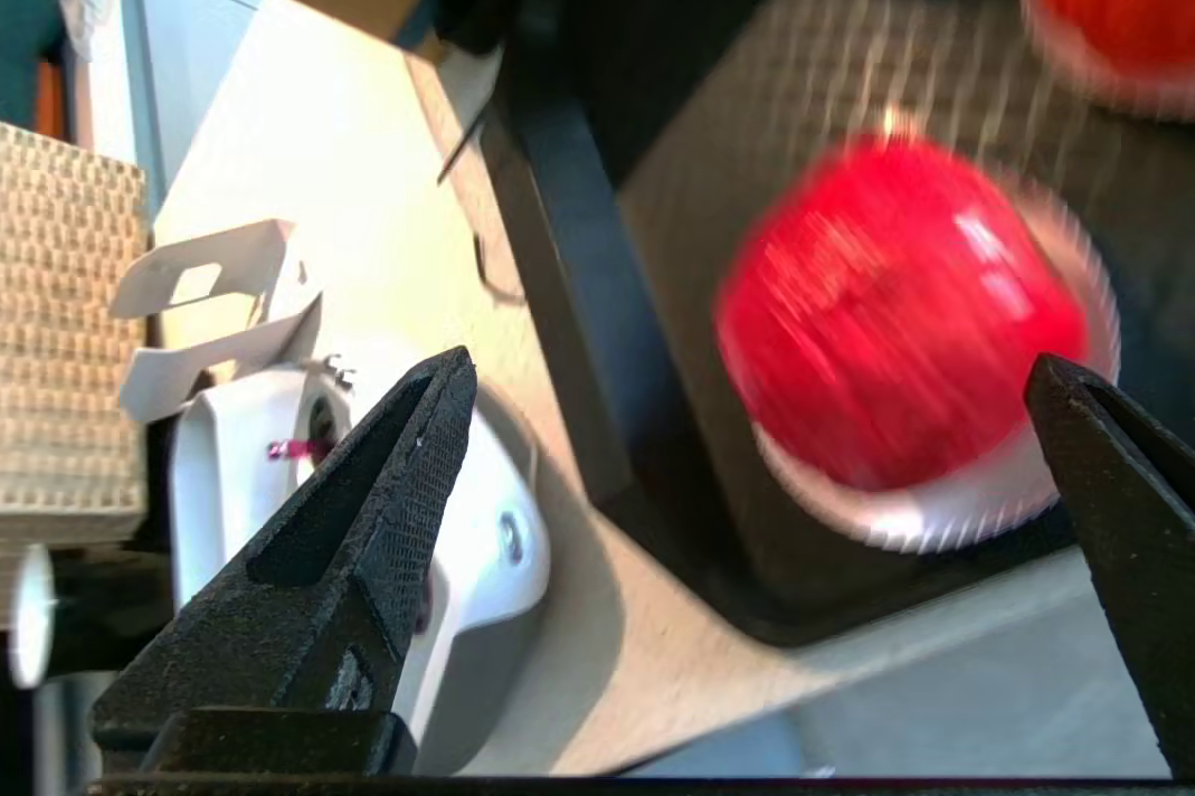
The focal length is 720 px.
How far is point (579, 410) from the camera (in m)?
0.26
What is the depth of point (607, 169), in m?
0.29
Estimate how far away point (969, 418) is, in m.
0.14
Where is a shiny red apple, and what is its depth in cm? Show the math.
Location: (898, 302)
Opposite edges: (772, 438), (1012, 205)
Size in the image = √((1012 - 772)² + (438 - 205)²) = 334 px
Real size ≈ 6.7 cm
Distance = focal length × real size / size in the image = 720 × 6.7 / 334 = 14.4 cm
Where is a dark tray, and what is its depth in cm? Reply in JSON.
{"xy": [679, 95], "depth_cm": 27.2}
